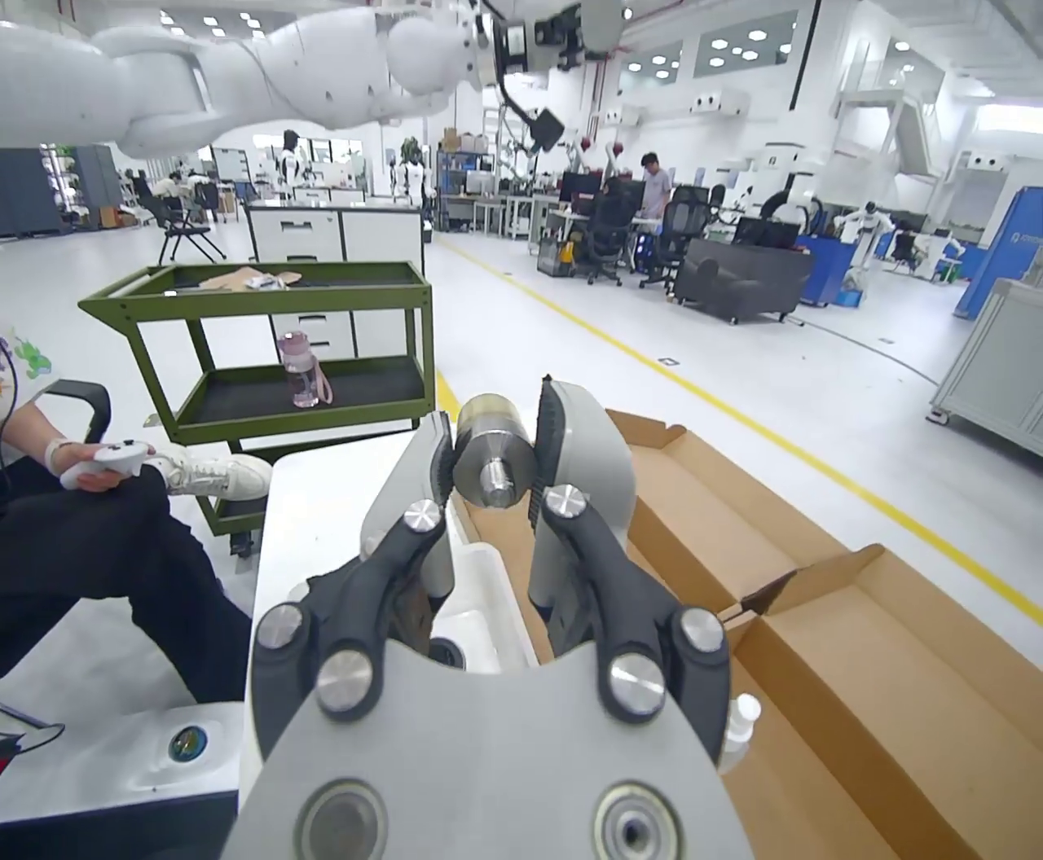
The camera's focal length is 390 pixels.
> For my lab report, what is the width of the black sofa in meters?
0.598
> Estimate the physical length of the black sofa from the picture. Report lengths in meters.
1.019
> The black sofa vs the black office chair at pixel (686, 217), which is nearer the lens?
black sofa
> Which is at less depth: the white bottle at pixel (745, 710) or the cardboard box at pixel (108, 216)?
white bottle
